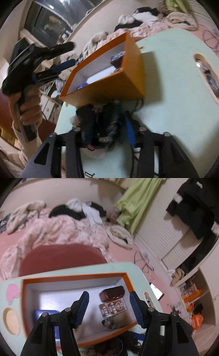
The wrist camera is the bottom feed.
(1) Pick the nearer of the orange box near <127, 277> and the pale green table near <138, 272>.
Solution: It looks like the orange box is nearer.
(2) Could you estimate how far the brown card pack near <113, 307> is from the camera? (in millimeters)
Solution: Its depth is about 191 mm.
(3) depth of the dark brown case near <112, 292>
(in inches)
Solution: About 7.5 in from the camera.
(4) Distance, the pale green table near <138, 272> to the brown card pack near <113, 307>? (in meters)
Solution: It comes to 0.209 m.
